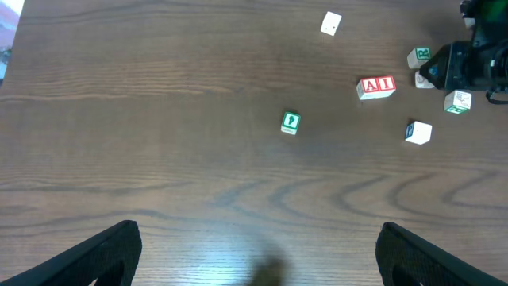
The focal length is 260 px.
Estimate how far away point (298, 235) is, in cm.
44.8
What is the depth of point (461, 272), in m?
0.059
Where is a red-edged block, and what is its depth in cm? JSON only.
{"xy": [375, 87], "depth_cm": 48.0}
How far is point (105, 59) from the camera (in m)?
0.565
